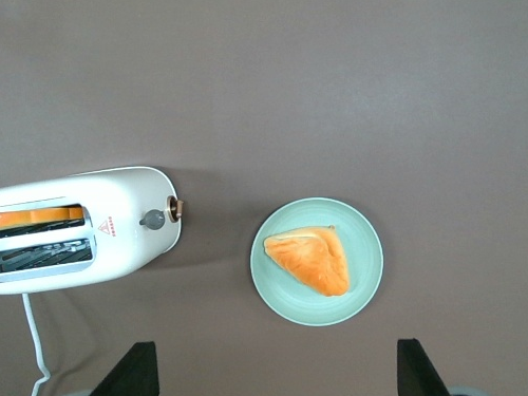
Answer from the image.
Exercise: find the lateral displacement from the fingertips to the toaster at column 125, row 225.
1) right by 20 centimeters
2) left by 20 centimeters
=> 2) left by 20 centimeters
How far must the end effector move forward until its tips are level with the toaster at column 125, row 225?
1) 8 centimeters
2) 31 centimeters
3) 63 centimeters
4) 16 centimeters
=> 2) 31 centimeters
